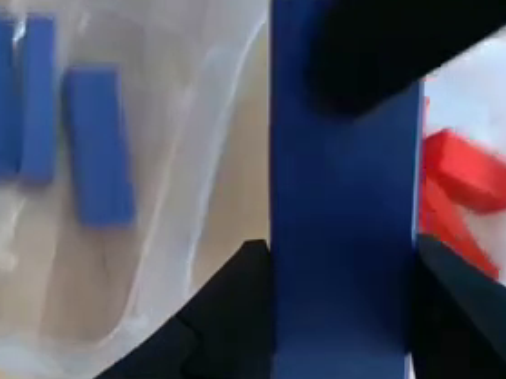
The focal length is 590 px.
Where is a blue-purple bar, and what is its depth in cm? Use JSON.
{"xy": [340, 271], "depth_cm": 9.5}
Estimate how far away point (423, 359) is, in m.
0.08
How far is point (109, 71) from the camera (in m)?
0.29
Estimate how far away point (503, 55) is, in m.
0.38
